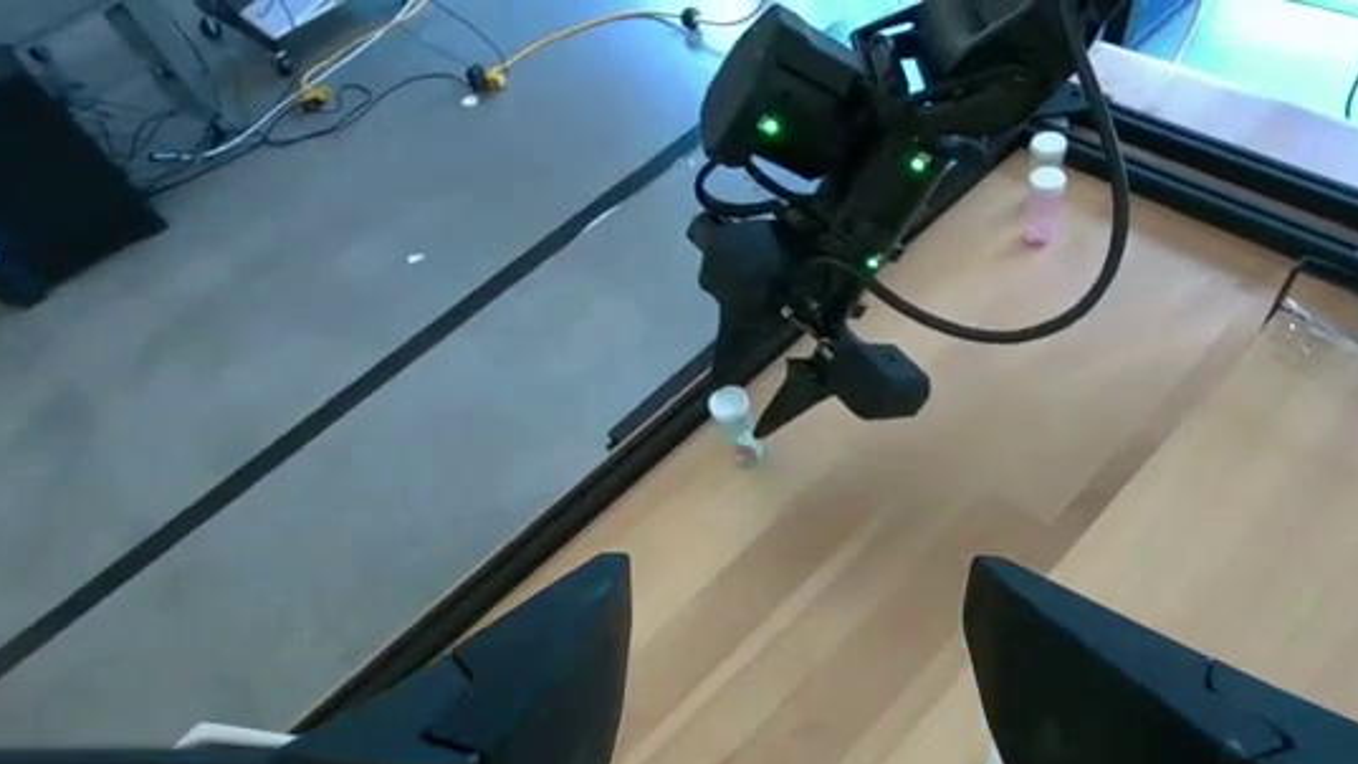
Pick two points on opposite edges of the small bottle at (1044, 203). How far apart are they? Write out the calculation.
Actual span ≈ 6.5 cm
Endpoints: (1039, 247), (1049, 167)
Apparent span = √((1049 - 1039)² + (247 - 167)²) = 81 px
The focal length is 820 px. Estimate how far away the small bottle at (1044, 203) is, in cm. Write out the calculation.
Distance from the camera = focal length · actual span / apparent span = 820 · 6.5 / 81 = 65.8 cm
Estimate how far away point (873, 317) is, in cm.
65.9
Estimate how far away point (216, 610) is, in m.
1.639
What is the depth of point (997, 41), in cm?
37.5
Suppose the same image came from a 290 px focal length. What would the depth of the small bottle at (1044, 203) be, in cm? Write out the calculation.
Distance from the camera = focal length · actual span / apparent span = 290 · 6.5 / 81 = 23.3 cm
